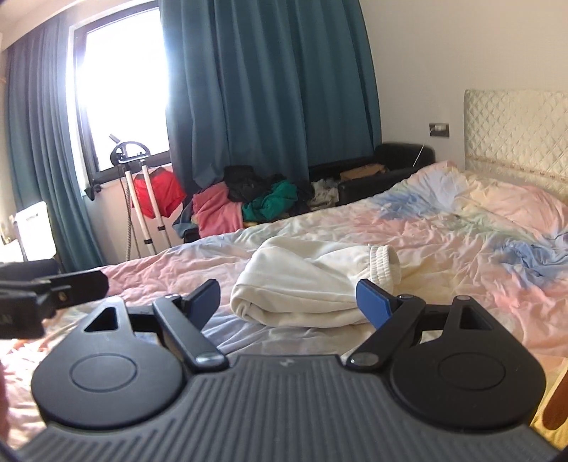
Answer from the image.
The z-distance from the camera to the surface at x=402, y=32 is 133.0 centimeters.
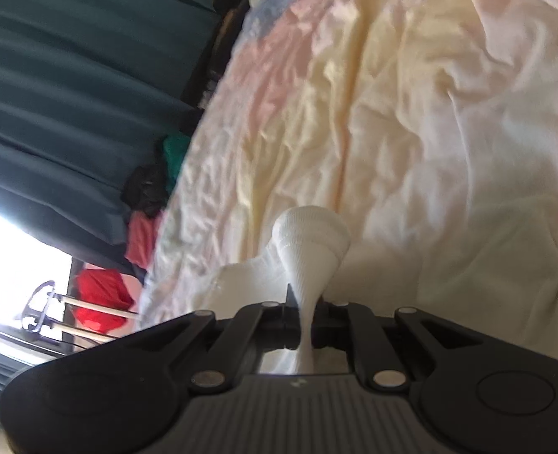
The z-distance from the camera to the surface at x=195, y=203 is 51.0 centimeters.
